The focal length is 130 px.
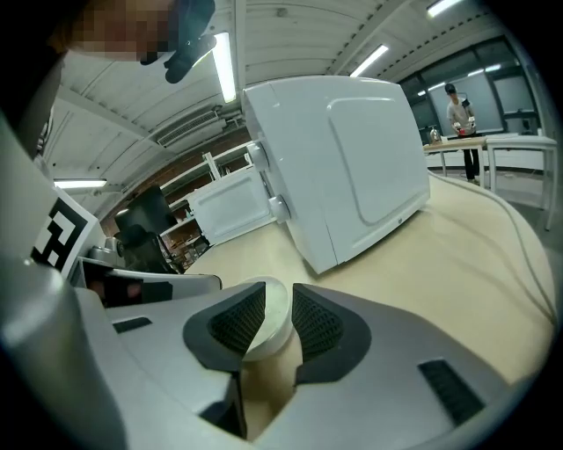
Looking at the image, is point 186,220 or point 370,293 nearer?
point 370,293

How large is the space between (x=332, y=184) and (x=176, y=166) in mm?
3780

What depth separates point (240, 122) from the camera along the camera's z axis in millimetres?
2502

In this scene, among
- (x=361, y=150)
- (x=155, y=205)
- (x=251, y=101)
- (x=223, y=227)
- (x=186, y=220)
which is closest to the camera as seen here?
(x=251, y=101)

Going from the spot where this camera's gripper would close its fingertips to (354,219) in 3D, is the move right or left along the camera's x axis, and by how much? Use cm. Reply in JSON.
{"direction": "right", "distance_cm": 10.3}

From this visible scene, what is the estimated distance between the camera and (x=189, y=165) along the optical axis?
269.5cm

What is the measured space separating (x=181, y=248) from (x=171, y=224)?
39.24 inches

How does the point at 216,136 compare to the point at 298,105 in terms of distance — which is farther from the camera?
the point at 216,136

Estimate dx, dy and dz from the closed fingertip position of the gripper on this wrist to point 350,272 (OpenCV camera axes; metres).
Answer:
(0.108, 0.020, 0.060)

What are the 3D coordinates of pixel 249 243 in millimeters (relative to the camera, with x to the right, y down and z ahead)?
(-103, 80, 452)

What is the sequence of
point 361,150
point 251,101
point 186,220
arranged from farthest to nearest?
point 186,220 → point 361,150 → point 251,101

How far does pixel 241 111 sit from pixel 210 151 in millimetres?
1157

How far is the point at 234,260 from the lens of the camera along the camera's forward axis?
0.37m

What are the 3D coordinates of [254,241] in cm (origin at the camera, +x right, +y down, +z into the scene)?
(-8.5, 7.1, 45.6)

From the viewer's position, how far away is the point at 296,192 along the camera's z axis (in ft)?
0.45

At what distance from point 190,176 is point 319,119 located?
10.058 feet

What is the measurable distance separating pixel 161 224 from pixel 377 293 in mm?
2494

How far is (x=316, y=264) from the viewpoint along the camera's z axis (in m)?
0.16

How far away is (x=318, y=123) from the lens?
123 millimetres

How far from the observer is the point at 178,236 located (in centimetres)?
258.4

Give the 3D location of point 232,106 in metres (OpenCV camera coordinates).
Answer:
(-0.987, -2.446, 2.238)

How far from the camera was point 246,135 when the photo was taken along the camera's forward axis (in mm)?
2816

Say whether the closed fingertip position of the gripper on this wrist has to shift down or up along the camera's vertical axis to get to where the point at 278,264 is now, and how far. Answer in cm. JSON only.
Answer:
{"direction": "down", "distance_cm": 3.7}

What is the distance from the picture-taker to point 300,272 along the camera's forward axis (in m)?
0.21

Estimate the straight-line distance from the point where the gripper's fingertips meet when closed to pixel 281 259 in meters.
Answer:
0.18

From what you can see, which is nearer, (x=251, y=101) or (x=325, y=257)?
(x=251, y=101)

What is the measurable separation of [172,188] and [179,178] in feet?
1.58
